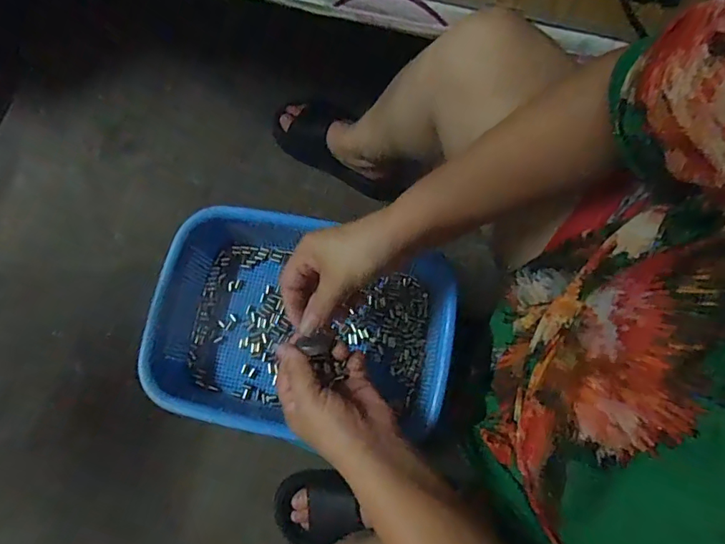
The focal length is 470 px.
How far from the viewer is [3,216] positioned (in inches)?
34.14

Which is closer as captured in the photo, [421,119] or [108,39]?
[421,119]

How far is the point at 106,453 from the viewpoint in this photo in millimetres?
811

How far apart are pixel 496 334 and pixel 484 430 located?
0.106 metres

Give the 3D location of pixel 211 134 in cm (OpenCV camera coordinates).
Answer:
(-27.8, -25.4, 87.3)

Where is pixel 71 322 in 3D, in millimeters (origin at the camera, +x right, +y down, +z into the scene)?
(-538, 94, 877)

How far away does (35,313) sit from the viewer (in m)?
0.860

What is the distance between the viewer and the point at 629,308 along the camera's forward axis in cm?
30.6

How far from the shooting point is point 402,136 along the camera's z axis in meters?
0.574

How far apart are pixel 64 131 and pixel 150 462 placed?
2.010ft

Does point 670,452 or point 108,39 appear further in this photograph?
point 108,39

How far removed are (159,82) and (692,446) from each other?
889mm

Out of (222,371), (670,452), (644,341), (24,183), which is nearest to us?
(670,452)

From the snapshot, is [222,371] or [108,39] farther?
[108,39]

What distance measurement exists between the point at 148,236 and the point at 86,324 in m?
0.198

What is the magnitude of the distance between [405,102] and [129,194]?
0.609 meters

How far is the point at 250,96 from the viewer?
32.71 inches

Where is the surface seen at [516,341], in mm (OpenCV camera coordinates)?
(158, 71, 487)

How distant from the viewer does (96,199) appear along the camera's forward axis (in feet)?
2.940

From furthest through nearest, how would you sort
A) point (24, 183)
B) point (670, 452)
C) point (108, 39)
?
point (24, 183) > point (108, 39) > point (670, 452)

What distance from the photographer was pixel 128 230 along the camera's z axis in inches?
35.96

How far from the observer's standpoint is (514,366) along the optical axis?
0.482 meters

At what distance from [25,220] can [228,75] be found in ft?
1.532
